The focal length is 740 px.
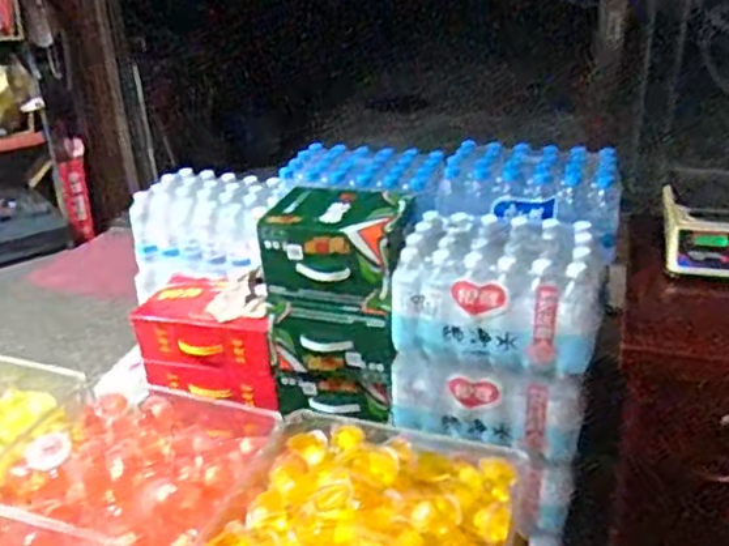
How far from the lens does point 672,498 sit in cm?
151.9

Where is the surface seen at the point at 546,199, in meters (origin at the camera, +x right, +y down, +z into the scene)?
(0.351, -0.142, 1.436)

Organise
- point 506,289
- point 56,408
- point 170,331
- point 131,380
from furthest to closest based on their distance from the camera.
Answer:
1. point 131,380
2. point 170,331
3. point 506,289
4. point 56,408

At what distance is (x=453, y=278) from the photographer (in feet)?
4.402

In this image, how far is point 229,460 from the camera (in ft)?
2.971

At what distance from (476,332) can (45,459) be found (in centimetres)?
75.8

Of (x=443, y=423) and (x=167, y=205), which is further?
(x=167, y=205)

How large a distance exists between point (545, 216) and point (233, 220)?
2.409 ft

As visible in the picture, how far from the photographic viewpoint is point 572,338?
1.321 m

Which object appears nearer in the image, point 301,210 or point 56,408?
point 56,408

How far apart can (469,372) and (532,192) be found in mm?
372

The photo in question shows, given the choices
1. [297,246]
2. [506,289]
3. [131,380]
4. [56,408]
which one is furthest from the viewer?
[131,380]

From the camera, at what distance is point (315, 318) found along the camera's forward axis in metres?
1.507

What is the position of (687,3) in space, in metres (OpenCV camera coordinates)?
(1.078, -0.900, 2.483)

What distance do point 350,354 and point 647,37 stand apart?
68.41 inches

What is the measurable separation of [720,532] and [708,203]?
659mm

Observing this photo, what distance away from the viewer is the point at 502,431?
57.01 inches

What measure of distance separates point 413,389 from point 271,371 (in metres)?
0.333

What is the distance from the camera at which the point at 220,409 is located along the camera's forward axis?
3.234 ft

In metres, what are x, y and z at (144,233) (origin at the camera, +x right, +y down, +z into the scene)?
(-0.542, -0.098, 1.835)

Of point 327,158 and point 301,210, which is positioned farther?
point 327,158

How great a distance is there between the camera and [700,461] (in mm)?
1472

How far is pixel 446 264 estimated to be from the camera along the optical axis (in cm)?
134.3
